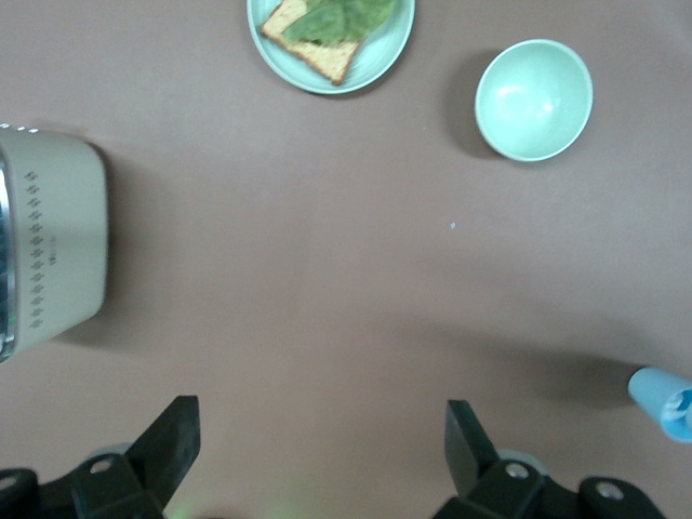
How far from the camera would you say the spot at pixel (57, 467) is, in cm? The spot at pixel (57, 467) sits about 65.3 centimeters away.
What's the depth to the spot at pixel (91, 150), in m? Estimated at 0.530 meters.
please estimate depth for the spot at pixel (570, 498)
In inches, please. Its depth is about 4.0 inches.
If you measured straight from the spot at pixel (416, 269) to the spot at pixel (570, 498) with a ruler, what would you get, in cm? Straight line: 48.6 centimeters.
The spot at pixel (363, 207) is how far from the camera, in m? That's 0.567 meters.
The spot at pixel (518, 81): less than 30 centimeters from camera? No.
